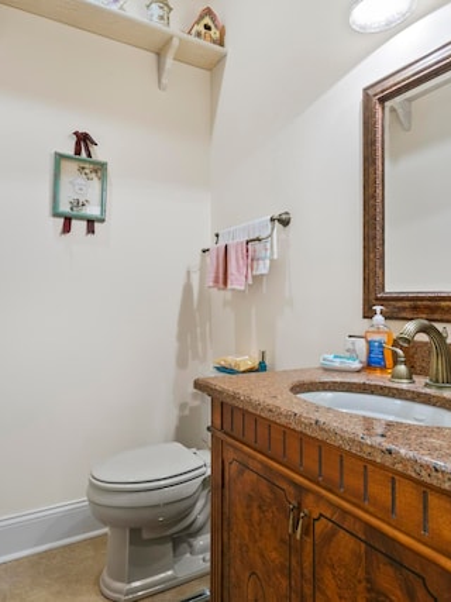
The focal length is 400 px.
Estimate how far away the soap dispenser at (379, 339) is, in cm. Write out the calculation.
Endpoints: (378, 305), (381, 373)
Actual size ≈ 22.3 cm
Apparent size = sqrt((381 - 378)^2 + (373 - 305)^2) = 68 px
Distance = focal length * actual size / apparent size = 400 * 22.3 / 68 = 131.2 cm
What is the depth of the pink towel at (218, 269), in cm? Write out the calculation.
Endpoints: (217, 244), (217, 289)
Actual size ≈ 22.4 cm
Apparent size = 289 - 244 = 45 px
Distance = focal length * actual size / apparent size = 400 * 22.4 / 45 = 199.1 cm
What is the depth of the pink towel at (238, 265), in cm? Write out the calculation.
Endpoints: (238, 241), (238, 290)
Actual size ≈ 23.3 cm
Apparent size = 290 - 241 = 49 px
Distance = focal length * actual size / apparent size = 400 * 23.3 / 49 = 190.2 cm
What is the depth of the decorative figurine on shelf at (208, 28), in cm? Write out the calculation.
Endpoints: (187, 30), (224, 44)
Actual size ≈ 22.4 cm
Apparent size = sqrt((224 - 187)^2 + (44 - 30)^2) = 40 px
Distance = focal length * actual size / apparent size = 400 * 22.4 / 40 = 224.0 cm
